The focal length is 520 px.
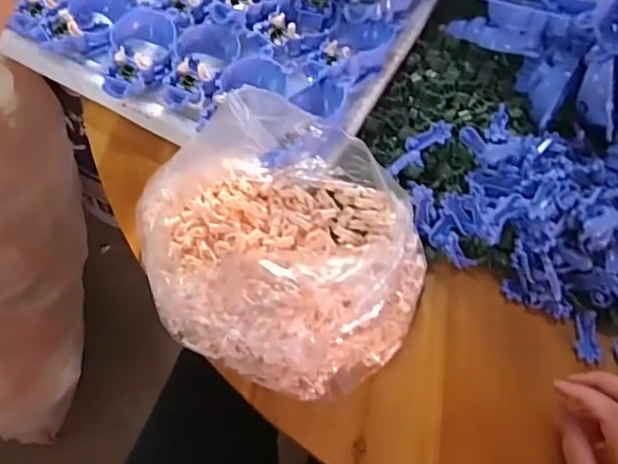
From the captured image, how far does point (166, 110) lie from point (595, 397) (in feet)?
1.305

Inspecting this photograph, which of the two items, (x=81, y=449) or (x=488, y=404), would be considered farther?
(x=81, y=449)

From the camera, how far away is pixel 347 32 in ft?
1.643

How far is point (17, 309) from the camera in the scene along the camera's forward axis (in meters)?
0.822

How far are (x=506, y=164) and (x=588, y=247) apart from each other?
9.1 cm

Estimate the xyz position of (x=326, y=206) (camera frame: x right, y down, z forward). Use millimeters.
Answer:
(13, -21, 440)

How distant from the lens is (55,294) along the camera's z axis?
2.794 ft

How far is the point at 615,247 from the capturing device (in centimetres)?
43.6

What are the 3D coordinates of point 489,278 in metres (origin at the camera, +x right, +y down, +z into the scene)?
(0.151, 0.040, 0.464)

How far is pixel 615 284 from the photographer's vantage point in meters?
0.431

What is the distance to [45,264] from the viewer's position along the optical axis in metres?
0.763

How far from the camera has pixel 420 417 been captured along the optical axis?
41.6cm

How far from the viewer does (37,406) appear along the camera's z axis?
40.40 inches

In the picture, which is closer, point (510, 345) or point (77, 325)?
point (510, 345)

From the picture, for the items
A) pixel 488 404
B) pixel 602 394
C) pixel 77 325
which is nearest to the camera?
pixel 602 394

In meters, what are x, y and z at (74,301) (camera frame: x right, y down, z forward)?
(-0.456, 0.136, 0.979)

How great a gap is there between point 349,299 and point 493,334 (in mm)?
133

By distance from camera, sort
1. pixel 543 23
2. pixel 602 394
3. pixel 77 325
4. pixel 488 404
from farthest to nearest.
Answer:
pixel 77 325 → pixel 543 23 → pixel 488 404 → pixel 602 394

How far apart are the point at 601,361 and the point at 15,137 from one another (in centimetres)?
67.3

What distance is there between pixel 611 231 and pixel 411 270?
153 millimetres

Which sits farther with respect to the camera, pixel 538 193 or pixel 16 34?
pixel 16 34

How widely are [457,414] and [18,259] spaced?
0.610 meters

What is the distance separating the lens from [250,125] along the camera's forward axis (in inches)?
13.08
